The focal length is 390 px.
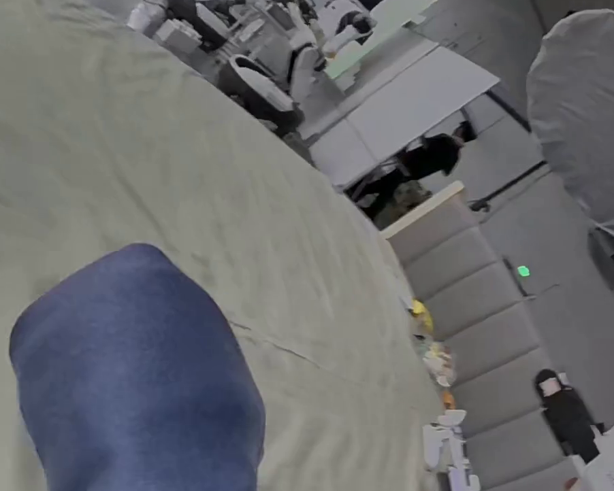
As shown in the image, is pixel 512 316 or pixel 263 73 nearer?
pixel 512 316

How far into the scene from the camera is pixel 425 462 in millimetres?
689

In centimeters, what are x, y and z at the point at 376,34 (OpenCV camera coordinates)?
(85.6, -220.0, 378.7)

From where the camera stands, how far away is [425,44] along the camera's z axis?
11.721 ft

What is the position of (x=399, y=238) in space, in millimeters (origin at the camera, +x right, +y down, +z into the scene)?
(362, -38, 1532)

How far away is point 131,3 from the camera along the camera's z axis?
3.163 metres

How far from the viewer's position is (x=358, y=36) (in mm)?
2698

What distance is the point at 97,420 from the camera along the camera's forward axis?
0.066 metres

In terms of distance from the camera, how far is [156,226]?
37.7cm

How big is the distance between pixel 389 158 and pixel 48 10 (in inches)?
108.06

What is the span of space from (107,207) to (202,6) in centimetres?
390.8

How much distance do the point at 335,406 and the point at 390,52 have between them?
419.0cm

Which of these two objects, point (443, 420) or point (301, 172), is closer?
point (443, 420)

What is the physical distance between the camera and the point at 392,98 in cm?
344.1

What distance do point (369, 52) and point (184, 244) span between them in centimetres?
438.1

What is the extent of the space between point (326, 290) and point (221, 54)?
12.599 feet

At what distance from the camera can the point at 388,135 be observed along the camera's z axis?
318.6cm

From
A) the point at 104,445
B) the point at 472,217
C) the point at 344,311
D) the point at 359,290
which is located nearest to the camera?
the point at 104,445

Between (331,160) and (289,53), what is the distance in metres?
1.013

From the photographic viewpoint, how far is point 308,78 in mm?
2988

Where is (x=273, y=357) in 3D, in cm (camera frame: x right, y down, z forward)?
(-3.4, 12.4, 42.1)

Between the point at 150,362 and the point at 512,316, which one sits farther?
the point at 512,316

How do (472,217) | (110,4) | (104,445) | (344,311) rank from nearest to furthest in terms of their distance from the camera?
(104,445) < (344,311) < (472,217) < (110,4)
